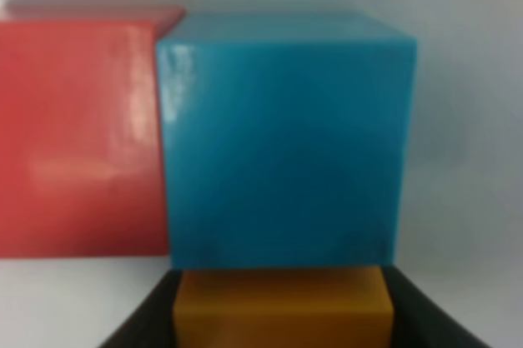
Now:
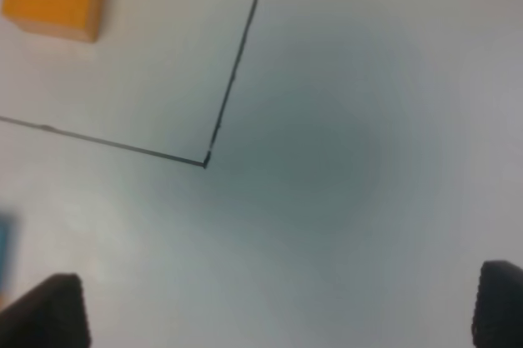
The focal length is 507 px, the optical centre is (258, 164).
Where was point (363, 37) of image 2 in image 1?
out of view
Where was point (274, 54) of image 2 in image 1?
out of view
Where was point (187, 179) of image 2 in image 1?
out of view
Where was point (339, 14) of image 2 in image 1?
out of view
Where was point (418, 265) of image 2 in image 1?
out of view
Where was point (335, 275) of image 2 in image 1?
out of view
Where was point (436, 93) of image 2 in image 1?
out of view
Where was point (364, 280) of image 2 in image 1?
out of view
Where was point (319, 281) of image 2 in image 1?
out of view
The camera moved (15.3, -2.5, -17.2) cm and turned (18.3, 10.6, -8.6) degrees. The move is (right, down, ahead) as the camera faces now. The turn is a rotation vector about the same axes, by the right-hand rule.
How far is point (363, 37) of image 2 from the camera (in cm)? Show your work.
Same point in image 1: out of view, so can't triangulate
Estimated depth ≈ 33.0 cm
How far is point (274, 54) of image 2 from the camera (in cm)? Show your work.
Same point in image 1: out of view, so can't triangulate
Estimated depth ≈ 32.1 cm
